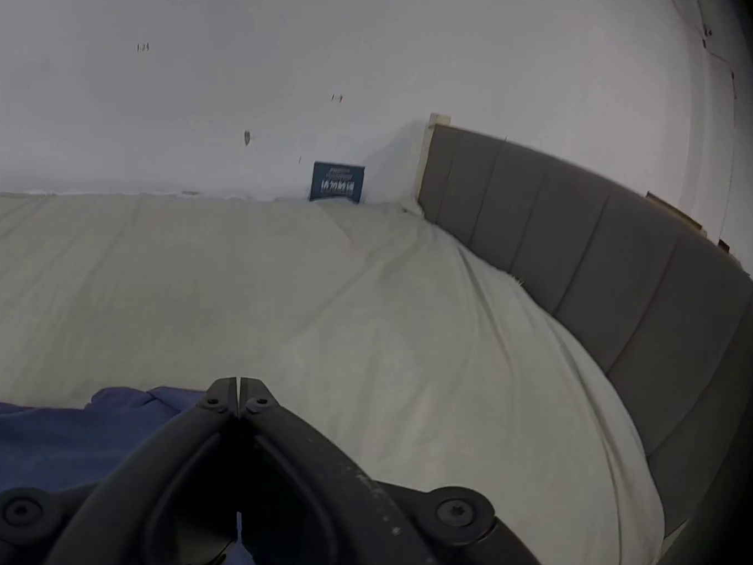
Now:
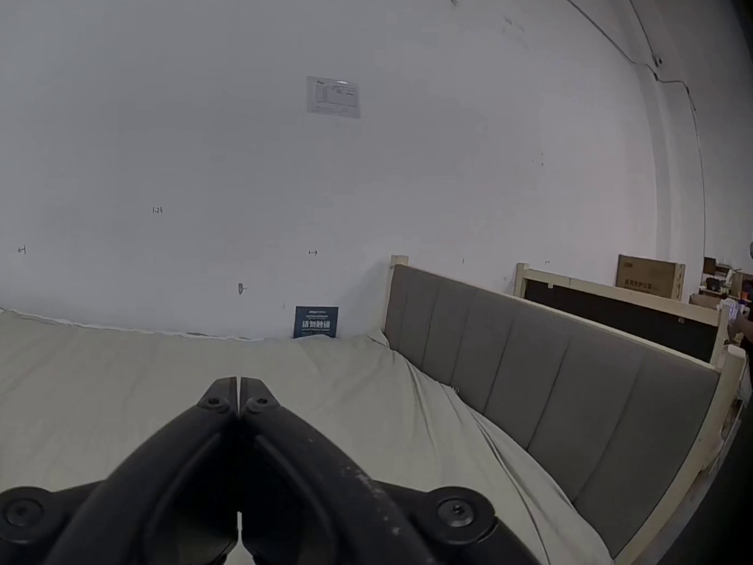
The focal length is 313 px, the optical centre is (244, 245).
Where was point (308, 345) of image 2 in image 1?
[332, 210]
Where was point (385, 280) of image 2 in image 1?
[422, 142]
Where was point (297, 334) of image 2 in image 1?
[315, 195]
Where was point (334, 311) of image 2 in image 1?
[359, 171]
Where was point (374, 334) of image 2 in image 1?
[406, 203]
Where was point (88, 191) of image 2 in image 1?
[60, 38]
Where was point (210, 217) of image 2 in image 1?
[208, 51]
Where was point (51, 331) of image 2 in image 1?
[19, 204]
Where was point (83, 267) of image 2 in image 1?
[57, 127]
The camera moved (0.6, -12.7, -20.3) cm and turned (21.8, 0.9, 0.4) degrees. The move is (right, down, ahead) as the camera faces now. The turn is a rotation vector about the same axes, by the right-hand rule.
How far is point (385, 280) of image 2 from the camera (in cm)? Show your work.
In image 1: (422, 142)
Lens distortion: too large to triangulate
Depth ≈ 121.7 cm
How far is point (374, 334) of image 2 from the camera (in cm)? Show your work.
In image 1: (406, 203)
Lens distortion: too large to triangulate
Depth ≈ 113.8 cm
